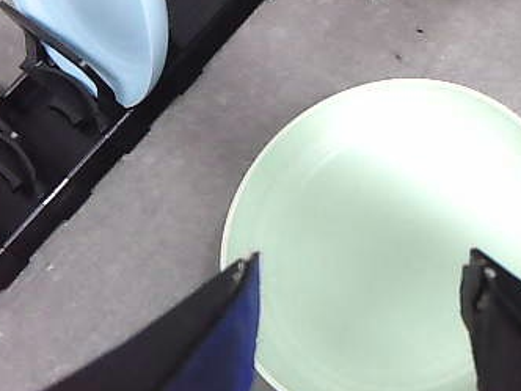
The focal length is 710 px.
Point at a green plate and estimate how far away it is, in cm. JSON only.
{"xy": [397, 248], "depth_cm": 41.3}
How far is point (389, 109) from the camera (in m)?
0.45
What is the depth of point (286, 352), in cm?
39.0
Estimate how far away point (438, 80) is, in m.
0.46
